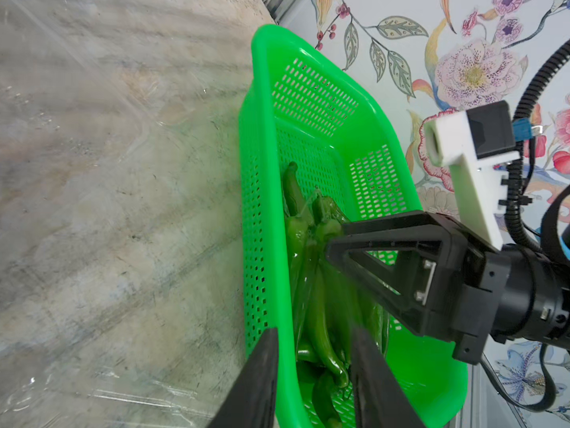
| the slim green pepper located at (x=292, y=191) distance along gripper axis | 203 millimetres. |
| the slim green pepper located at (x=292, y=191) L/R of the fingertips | Left. |
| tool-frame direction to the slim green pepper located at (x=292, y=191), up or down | Down. |
